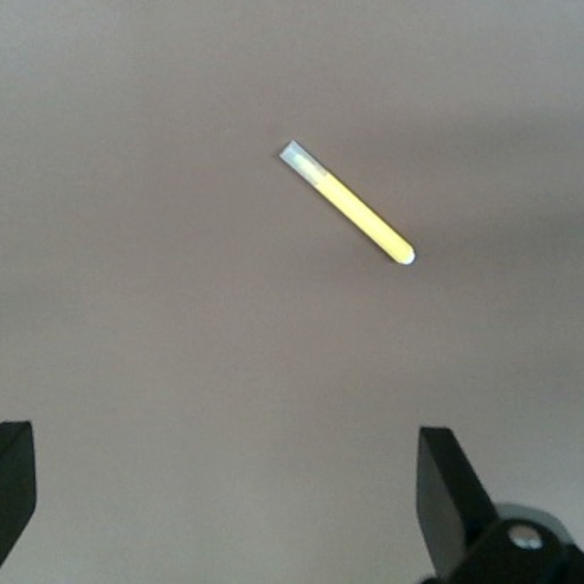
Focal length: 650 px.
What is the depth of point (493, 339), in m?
0.541
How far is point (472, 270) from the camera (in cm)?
52.3
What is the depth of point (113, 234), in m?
0.497
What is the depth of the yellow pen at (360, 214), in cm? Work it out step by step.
Real size ~ 13.5 cm
Edge pixels: (287, 148), (413, 262)
Apparent size = sqrt((413 - 287)**2 + (262 - 148)**2) = 170 px
Depth = focal length * real size / apparent size = 650 * 13.5 / 170 = 51.6 cm
